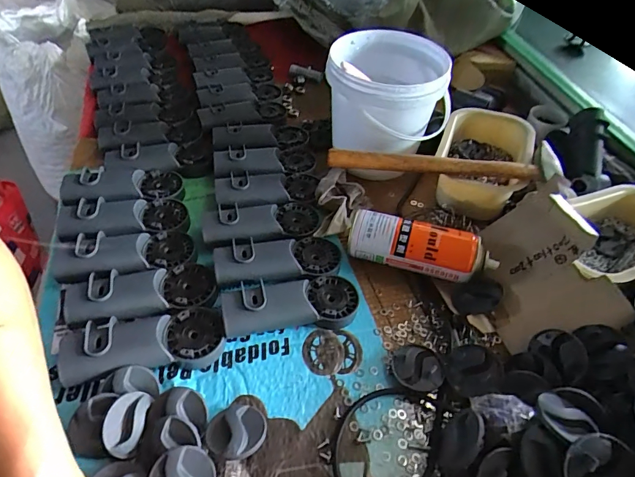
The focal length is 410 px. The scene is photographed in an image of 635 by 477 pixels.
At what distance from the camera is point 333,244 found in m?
0.573

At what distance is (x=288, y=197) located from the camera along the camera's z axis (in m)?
0.615

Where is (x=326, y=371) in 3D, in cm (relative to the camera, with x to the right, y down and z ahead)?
(1.0, 14.9, 46.2)

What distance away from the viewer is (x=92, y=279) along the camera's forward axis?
0.481 metres

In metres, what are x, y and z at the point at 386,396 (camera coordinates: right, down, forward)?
(0.075, 0.170, 0.445)

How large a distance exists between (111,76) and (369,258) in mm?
639

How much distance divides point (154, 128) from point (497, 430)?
0.643 metres

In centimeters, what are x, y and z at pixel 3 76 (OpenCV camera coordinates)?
(-72.3, -37.3, 94.5)

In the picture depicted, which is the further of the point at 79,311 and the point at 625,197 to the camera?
the point at 625,197

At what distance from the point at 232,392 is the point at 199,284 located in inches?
5.41

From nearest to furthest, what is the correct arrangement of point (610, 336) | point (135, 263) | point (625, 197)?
point (610, 336) → point (135, 263) → point (625, 197)

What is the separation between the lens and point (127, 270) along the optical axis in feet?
1.651

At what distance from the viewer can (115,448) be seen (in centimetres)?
37.4

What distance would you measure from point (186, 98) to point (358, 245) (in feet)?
1.568

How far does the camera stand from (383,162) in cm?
57.5

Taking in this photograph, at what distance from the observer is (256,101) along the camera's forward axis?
797mm

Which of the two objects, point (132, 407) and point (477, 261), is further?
point (477, 261)

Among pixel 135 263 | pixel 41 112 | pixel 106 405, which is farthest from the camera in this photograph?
pixel 41 112

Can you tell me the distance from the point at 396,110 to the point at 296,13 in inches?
24.68

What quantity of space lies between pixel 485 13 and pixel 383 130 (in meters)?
0.472

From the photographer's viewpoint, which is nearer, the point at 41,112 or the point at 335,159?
the point at 335,159

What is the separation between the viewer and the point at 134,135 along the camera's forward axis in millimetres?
665

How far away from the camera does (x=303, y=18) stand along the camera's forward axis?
3.354ft
